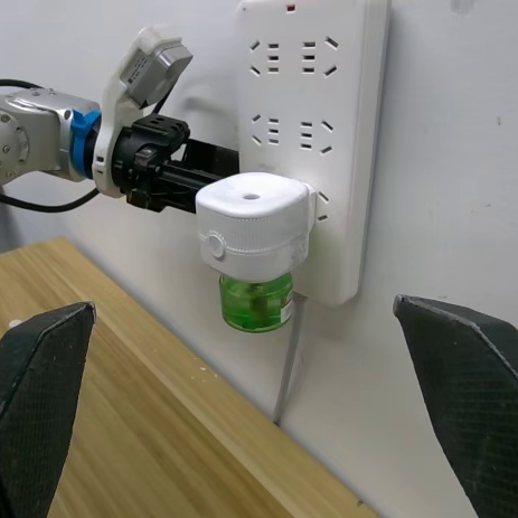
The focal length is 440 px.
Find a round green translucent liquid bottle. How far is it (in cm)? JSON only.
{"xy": [252, 307], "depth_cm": 22.9}
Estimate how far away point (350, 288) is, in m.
0.261
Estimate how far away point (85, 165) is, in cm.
30.8
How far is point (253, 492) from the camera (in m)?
0.378
